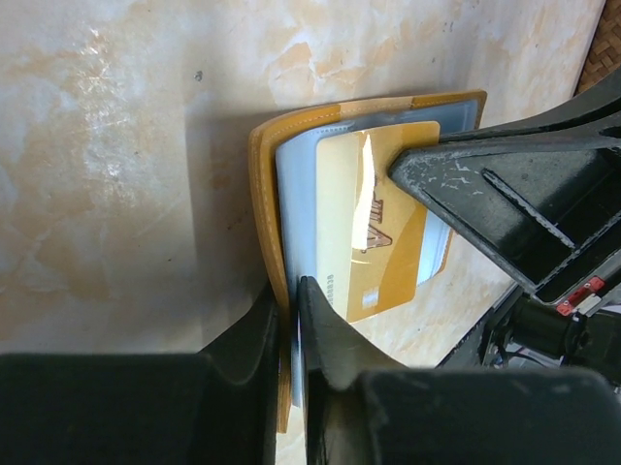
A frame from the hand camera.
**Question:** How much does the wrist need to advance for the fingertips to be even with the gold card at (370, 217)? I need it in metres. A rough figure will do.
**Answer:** Approximately 0.03 m.

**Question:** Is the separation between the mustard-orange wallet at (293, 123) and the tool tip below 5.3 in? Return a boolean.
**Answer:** True

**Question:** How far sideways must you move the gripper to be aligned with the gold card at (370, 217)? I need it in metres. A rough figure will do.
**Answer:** Right by 0.03 m.

